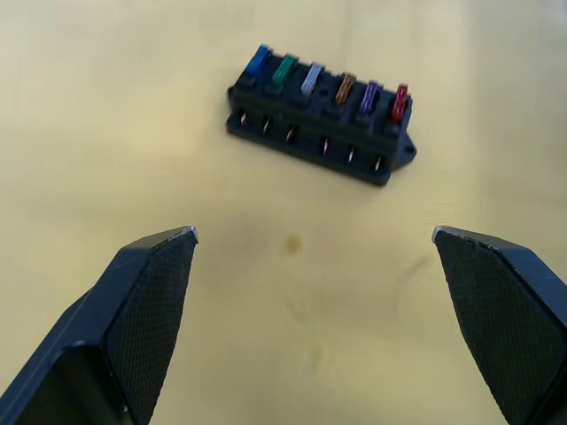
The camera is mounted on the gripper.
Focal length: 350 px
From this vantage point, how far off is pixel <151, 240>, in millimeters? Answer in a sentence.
The range from the camera to pixel <151, 240> is 83 millimeters.
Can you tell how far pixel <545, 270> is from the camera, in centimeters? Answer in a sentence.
In this image, the depth of pixel <545, 270> is roughly 6.8 centimeters.
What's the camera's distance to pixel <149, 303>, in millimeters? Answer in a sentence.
Pixel <149, 303> sits 69 millimeters from the camera.
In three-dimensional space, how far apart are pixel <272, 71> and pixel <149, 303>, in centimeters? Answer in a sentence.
Between pixel <272, 71> and pixel <149, 303>, the distance is 14.8 centimeters.
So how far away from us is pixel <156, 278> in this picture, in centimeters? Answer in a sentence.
The camera is separated from pixel <156, 278> by 7.2 centimeters.
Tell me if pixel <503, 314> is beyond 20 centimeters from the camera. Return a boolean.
false
